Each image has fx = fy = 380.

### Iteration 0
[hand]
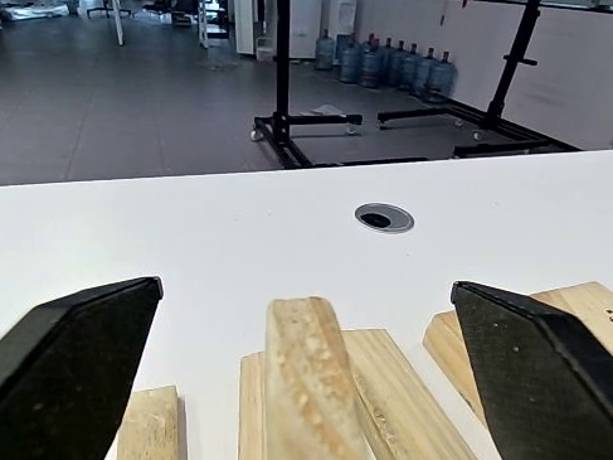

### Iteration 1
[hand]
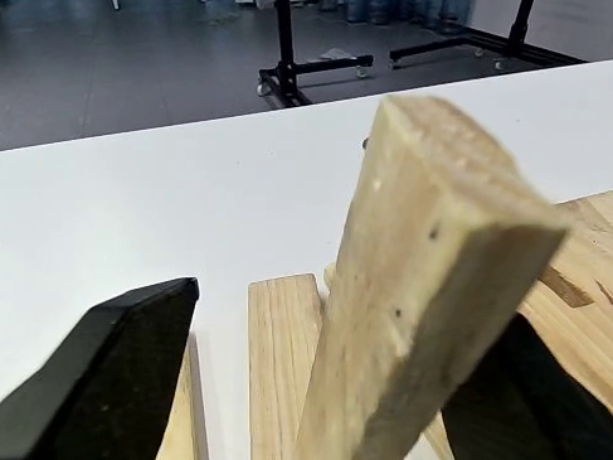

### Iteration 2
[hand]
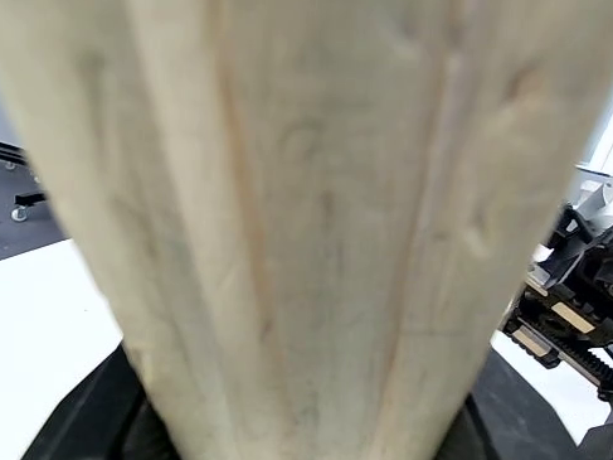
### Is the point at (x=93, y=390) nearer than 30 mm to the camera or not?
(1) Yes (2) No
(2) No

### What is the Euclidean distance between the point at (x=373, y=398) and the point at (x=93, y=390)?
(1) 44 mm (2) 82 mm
(1) 44 mm

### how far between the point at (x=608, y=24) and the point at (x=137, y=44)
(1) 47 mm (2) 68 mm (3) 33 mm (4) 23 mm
(1) 47 mm

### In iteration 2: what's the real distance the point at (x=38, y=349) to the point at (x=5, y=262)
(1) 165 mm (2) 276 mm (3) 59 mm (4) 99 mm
(1) 165 mm

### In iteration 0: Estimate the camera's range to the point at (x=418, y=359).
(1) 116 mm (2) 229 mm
(2) 229 mm

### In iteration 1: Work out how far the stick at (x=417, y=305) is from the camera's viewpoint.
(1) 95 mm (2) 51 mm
(2) 51 mm

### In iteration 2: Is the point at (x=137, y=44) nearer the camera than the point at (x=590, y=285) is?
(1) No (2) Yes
(2) Yes

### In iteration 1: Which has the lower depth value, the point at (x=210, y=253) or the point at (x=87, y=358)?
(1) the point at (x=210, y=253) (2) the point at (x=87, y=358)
(2) the point at (x=87, y=358)

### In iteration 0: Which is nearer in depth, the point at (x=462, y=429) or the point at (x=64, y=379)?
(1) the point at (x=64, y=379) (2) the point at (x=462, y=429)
(1) the point at (x=64, y=379)

